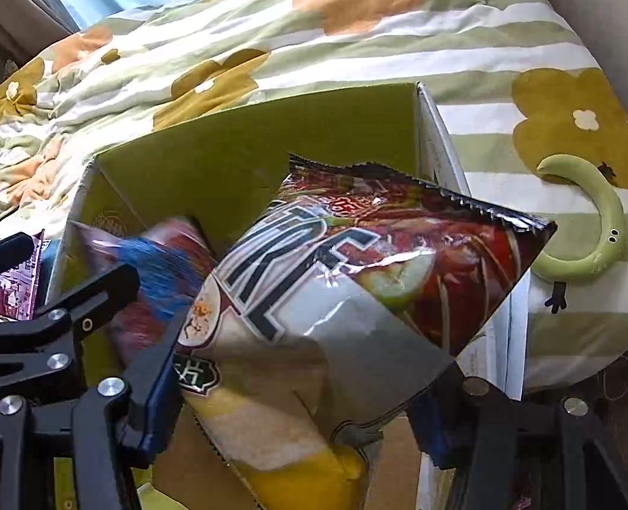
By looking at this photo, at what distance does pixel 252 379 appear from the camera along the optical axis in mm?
76

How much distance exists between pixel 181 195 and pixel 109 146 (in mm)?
625

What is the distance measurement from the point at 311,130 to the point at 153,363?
184 mm

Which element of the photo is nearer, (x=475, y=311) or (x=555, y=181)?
(x=475, y=311)

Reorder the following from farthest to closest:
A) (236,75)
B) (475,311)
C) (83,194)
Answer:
(236,75) → (83,194) → (475,311)

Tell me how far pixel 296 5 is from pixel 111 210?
26.96 inches

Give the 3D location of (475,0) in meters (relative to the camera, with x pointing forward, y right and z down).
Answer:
(0.581, 0.358, -0.528)

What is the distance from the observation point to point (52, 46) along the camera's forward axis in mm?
887

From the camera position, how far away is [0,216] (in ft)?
2.492

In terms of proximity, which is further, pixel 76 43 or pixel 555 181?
pixel 76 43

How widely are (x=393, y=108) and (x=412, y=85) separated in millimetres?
20

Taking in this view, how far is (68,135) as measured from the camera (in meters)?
0.832

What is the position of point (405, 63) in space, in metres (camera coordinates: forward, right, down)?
(0.576, 0.169, -0.338)

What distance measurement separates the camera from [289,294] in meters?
0.078

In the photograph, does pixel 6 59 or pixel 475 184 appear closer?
pixel 475 184

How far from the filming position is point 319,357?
7.1cm

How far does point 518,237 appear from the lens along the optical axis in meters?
0.072

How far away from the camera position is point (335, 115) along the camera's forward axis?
215 mm

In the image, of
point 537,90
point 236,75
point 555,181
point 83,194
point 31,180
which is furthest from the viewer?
point 31,180

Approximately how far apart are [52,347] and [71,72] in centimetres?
121.5

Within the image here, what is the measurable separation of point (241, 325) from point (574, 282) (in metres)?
0.458

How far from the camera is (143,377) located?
0.260ft

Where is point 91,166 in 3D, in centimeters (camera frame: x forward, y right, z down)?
(23.2, -16.7, -6.4)
